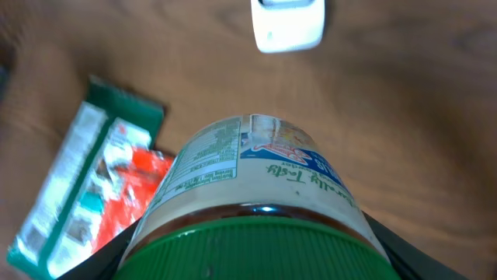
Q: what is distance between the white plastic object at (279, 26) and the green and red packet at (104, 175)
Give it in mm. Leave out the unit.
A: 315
